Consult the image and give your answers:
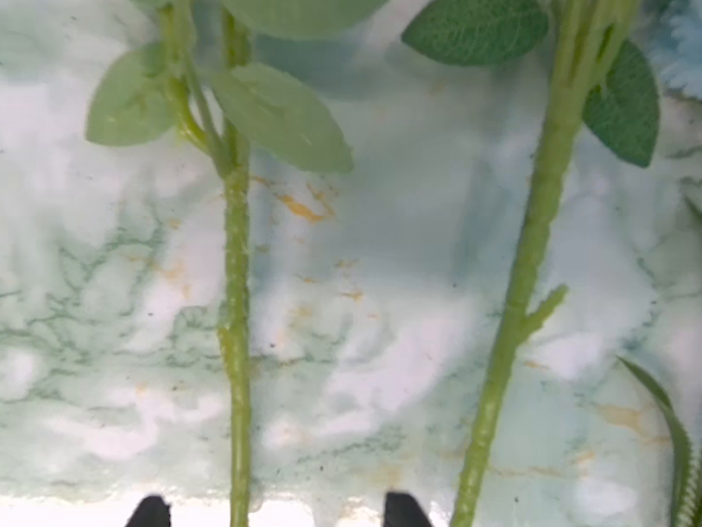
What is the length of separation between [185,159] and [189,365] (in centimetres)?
5.1

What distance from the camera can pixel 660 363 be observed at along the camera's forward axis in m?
0.168

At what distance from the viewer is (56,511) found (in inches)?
6.03

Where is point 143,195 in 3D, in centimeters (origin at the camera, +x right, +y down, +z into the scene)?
(-5.4, -1.7, 14.2)

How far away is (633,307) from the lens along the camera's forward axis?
16.4 cm

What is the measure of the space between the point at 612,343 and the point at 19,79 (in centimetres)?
16.5

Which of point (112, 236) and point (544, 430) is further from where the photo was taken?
point (544, 430)

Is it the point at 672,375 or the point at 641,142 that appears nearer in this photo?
the point at 641,142

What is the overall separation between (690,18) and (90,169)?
0.147 metres

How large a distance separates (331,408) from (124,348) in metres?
0.056

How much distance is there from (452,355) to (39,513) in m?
0.118

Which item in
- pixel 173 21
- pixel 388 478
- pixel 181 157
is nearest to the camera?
pixel 173 21

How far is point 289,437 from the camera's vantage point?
158 millimetres

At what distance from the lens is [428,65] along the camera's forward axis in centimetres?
14.6

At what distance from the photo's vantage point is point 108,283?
0.145 m

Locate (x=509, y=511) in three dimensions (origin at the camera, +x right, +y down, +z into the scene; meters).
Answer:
(0.040, 0.060, 0.170)

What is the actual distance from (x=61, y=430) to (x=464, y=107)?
13.2cm

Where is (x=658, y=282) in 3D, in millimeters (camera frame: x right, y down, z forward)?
(76, 3, 164)

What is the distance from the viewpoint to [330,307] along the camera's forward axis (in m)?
0.154

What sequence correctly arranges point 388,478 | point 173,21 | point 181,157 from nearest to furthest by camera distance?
1. point 173,21
2. point 181,157
3. point 388,478

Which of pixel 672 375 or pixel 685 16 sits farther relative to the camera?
pixel 672 375

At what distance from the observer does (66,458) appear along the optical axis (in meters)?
0.151

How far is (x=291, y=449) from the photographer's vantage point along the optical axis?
0.159 metres
